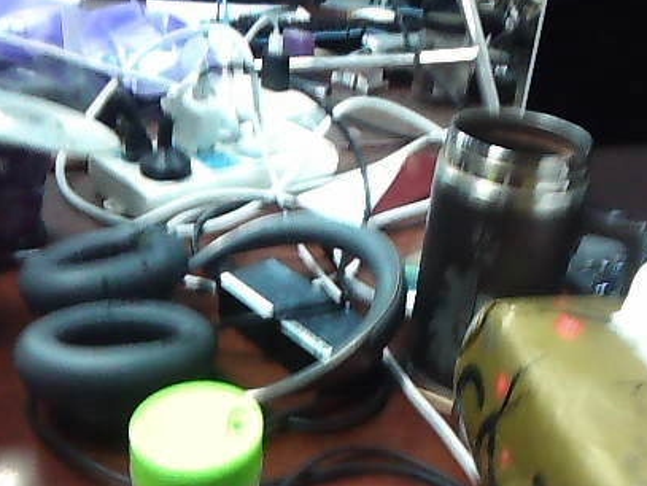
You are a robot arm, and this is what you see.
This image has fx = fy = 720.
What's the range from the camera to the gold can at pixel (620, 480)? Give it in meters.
That's 0.256 meters.
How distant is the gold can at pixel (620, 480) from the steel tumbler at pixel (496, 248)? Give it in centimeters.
My estimate is 14.4 centimeters.
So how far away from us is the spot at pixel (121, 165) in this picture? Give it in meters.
The spot at pixel (121, 165) sits about 0.595 meters away.
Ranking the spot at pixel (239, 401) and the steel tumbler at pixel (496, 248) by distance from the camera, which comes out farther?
That would be the steel tumbler at pixel (496, 248).
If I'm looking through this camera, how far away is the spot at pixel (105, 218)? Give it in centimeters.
The spot at pixel (105, 218) sits about 58.5 centimeters away.
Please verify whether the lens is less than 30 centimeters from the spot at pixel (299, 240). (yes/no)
no
